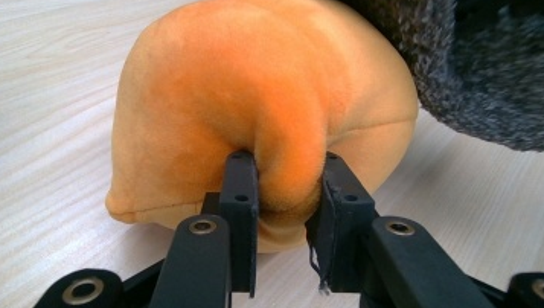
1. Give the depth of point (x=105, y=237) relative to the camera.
0.159 metres.
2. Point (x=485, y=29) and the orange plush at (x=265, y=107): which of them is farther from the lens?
Point (x=485, y=29).
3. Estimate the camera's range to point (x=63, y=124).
0.195 metres.
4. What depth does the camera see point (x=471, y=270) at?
0.197 metres.
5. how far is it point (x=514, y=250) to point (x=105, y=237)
0.241 metres.
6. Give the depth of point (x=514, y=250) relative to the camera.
0.213 metres.
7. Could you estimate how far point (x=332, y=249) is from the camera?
0.075 metres.
